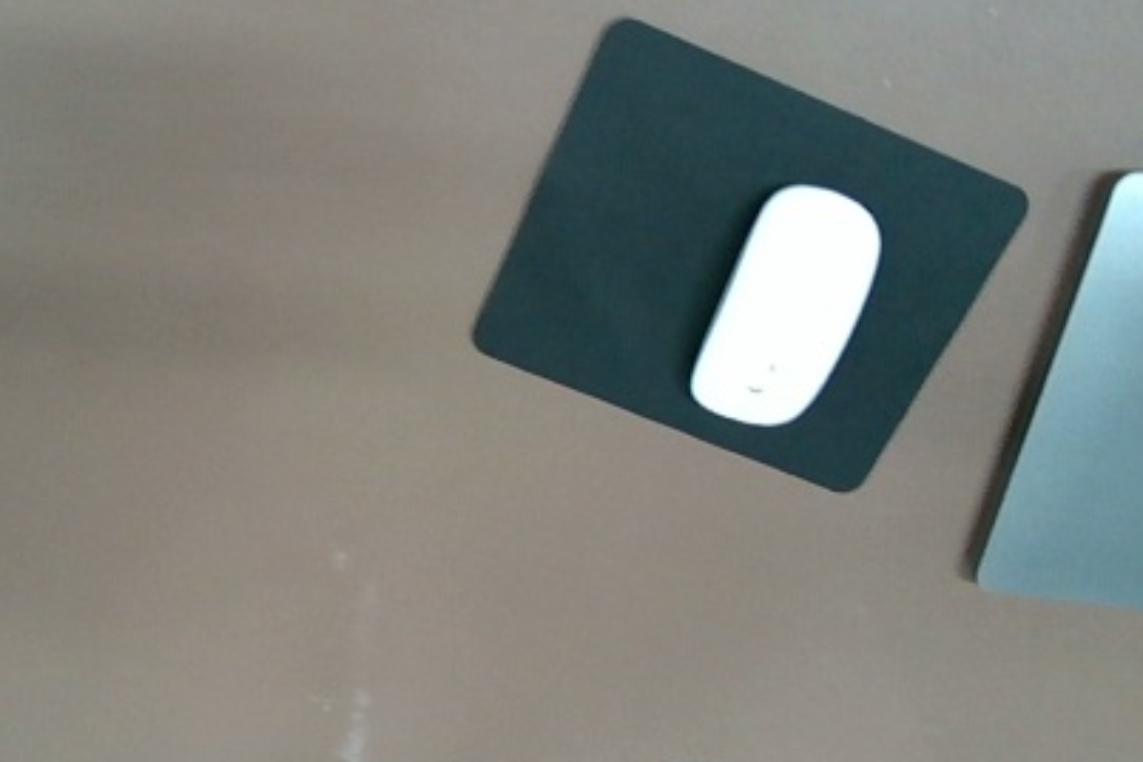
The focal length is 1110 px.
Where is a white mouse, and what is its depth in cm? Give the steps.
Position in the image: (800, 282)
Endpoints: (742, 419), (838, 194)
Apparent size = √((838 − 742)² + (419 − 194)²) = 245 px
Real size ≈ 10.8 cm
Depth = focal length × real size ÷ apparent size = 1110 × 10.8 ÷ 245 = 48.9 cm
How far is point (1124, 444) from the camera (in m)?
0.515
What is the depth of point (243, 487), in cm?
54.8
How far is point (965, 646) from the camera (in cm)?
56.9
